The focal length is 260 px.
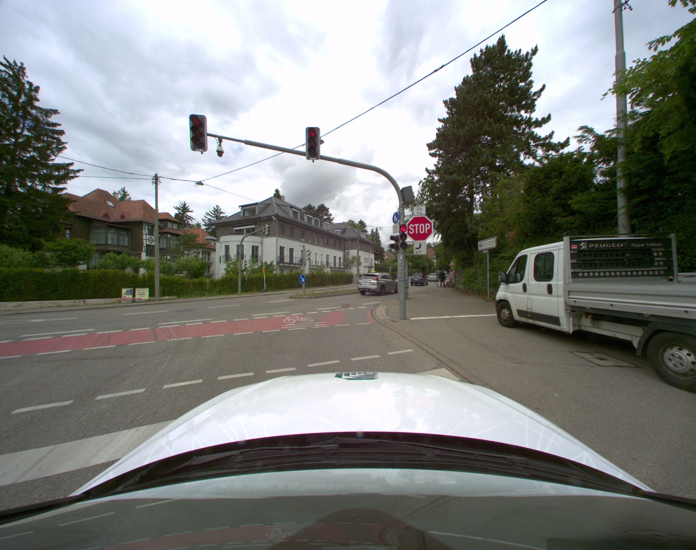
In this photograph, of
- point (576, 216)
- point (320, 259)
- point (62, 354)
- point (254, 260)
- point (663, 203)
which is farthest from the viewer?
point (320, 259)

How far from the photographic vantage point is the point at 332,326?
25.3 ft

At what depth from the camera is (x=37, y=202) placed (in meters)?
27.5

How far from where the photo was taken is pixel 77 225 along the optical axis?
38.1 metres

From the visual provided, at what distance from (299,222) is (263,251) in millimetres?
7049

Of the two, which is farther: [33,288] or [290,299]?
[33,288]

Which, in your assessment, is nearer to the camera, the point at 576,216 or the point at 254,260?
the point at 576,216

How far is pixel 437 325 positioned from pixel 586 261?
373 centimetres

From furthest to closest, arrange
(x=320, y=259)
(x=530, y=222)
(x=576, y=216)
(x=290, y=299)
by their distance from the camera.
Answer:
1. (x=320, y=259)
2. (x=290, y=299)
3. (x=530, y=222)
4. (x=576, y=216)

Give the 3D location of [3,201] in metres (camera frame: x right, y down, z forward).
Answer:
(-32.42, -6.60, 24.14)

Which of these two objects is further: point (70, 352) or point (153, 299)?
point (153, 299)

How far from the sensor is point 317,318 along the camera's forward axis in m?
9.41

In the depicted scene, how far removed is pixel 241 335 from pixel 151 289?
798 inches

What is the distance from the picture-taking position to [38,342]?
645 centimetres

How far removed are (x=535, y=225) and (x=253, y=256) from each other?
1308 inches

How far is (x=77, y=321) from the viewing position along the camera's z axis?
9896 mm

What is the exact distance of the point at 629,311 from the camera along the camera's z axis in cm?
387

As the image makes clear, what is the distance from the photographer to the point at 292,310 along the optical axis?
37.0 ft

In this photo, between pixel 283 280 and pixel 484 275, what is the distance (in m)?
21.1

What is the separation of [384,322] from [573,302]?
485cm

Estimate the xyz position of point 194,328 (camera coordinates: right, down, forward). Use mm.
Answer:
(-4688, 1611, 7715)

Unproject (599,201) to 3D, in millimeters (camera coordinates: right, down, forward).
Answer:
(7012, -2024, 7403)

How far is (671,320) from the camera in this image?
3379mm
